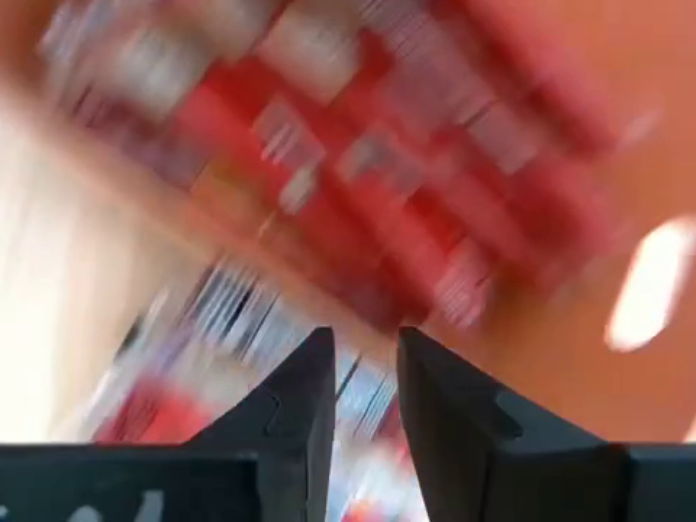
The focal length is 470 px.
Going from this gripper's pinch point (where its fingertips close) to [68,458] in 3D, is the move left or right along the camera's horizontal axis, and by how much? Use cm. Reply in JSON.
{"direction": "left", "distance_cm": 2.6}

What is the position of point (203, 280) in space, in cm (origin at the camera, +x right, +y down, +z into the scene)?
(-6.7, 0.9, 21.3)

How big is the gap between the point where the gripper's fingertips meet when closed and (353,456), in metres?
0.147

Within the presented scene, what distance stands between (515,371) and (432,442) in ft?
0.501

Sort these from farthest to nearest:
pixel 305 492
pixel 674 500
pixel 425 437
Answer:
pixel 425 437, pixel 305 492, pixel 674 500

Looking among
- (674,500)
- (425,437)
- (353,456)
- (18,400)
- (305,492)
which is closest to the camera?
(674,500)

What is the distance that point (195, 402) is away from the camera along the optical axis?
0.658 feet

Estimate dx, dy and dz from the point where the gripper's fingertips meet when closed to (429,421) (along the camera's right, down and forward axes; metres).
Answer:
(0.009, 0.010, -0.024)

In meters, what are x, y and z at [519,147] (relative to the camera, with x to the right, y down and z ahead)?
(0.071, -0.047, 0.196)

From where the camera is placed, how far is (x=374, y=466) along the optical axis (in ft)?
0.784

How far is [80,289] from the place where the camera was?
7.47 inches

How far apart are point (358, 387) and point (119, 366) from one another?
112 mm

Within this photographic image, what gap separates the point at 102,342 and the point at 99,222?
0.052 meters

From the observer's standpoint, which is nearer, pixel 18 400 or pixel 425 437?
pixel 425 437

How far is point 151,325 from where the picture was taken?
202mm

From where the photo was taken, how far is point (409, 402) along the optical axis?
97mm

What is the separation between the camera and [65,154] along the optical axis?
0.626 ft

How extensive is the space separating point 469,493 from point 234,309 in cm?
16.3

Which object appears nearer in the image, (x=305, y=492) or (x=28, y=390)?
(x=305, y=492)

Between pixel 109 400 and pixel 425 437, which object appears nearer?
pixel 425 437

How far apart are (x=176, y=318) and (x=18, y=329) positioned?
0.061 meters

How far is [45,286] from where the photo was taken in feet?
0.604

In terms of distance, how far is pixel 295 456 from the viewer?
55 mm

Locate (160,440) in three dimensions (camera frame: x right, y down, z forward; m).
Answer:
(-0.080, 0.076, 0.195)

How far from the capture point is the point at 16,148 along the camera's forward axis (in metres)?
0.189

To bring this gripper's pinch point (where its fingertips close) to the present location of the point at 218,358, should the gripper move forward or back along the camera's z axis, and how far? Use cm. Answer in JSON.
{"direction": "forward", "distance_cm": 10.1}

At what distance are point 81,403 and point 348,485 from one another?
130mm
